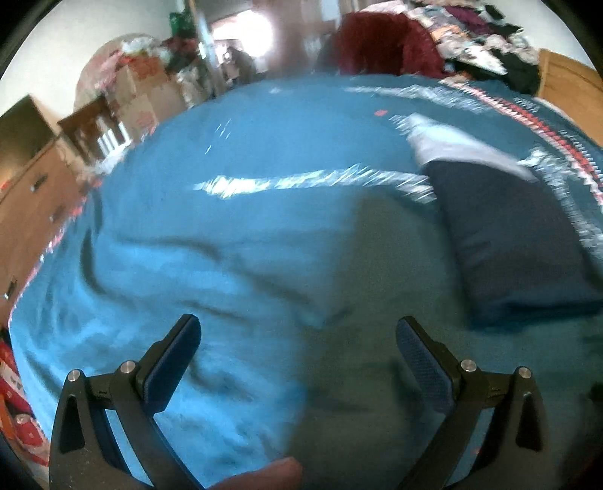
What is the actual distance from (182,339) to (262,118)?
508 mm

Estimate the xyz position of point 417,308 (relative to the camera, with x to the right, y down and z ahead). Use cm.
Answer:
(8.7, 4.2, 15.5)

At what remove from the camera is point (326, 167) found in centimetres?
29.2

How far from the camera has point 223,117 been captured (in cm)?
50.0

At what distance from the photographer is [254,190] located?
278 millimetres

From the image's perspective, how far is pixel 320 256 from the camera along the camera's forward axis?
197 mm

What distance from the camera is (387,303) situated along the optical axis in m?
0.162

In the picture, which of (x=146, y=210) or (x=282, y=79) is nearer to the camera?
(x=146, y=210)

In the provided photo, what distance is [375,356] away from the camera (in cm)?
13.7

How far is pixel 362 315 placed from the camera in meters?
0.158

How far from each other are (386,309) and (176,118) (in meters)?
0.779

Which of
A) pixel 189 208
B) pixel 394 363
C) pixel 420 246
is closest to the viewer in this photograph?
pixel 394 363

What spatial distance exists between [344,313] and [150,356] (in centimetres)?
12.8

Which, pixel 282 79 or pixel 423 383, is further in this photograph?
pixel 282 79

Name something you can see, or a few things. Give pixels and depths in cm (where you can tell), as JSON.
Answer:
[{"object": "teal blanket", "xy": [241, 210], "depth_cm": 25.4}, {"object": "wooden dresser", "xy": [34, 203]}, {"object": "dark wooden chair", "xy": [94, 127]}, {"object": "dark red garment", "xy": [384, 41]}, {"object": "folded dark navy garment", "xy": [516, 241]}]

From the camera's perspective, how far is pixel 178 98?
1271 millimetres

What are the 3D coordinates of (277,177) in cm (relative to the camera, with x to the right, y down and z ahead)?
(-2.9, -9.7, 29.1)

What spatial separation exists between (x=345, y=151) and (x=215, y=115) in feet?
1.410
